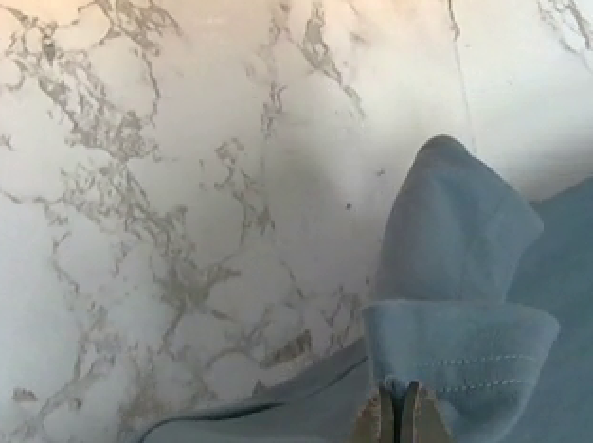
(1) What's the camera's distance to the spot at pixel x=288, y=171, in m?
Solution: roughly 0.338m
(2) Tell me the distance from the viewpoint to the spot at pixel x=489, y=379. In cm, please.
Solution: roughly 16.7cm
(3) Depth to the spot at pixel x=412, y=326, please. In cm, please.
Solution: roughly 16.4cm
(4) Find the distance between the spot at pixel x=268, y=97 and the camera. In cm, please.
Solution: roughly 33.9cm
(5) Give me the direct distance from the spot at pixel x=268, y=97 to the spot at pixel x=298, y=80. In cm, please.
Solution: roughly 1.6cm
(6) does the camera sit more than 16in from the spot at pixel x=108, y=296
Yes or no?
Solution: no
